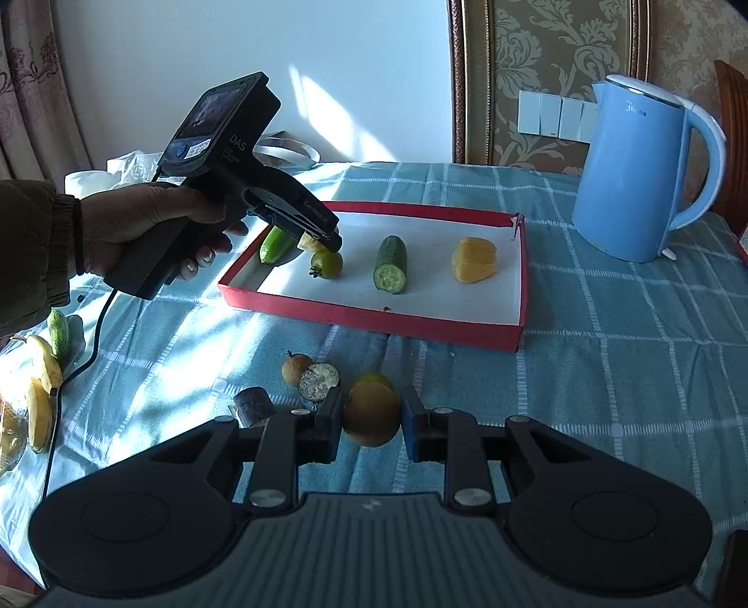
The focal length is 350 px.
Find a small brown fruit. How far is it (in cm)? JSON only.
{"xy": [296, 367], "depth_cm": 28.2}
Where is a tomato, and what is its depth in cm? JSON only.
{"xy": [327, 264], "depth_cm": 36.5}
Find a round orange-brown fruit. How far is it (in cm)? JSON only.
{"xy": [372, 416], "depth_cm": 12.5}
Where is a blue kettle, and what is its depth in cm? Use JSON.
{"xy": [641, 173], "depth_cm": 30.2}
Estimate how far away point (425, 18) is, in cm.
51.3
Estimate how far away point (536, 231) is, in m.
0.425
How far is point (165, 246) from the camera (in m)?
0.216
